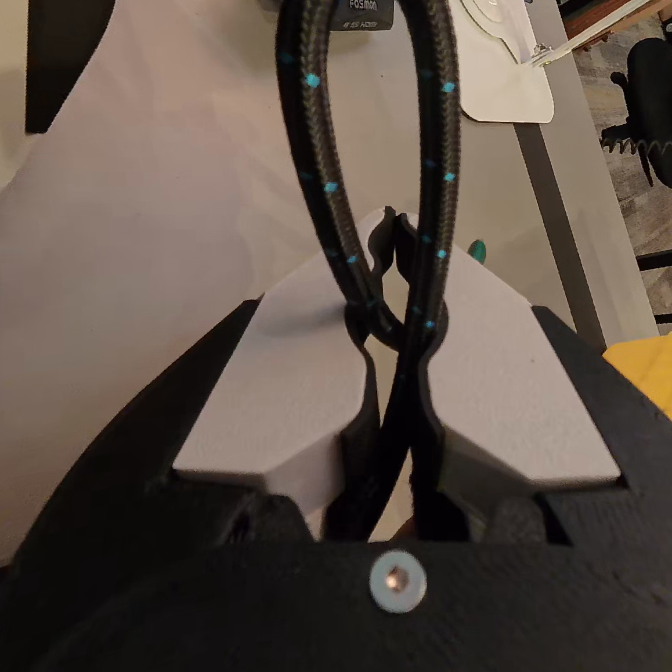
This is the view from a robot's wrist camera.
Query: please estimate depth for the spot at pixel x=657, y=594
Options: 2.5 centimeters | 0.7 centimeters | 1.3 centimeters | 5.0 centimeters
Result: 5.0 centimeters
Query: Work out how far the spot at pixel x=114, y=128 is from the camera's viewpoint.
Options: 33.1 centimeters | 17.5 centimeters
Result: 17.5 centimeters
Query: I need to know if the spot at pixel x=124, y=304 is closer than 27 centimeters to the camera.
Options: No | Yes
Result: Yes
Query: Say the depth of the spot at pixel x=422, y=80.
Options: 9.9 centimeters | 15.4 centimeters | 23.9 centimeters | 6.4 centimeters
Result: 6.4 centimeters
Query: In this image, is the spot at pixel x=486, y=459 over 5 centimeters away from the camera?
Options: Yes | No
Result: Yes
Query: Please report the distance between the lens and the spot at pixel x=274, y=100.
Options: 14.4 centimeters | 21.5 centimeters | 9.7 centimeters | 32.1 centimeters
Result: 21.5 centimeters
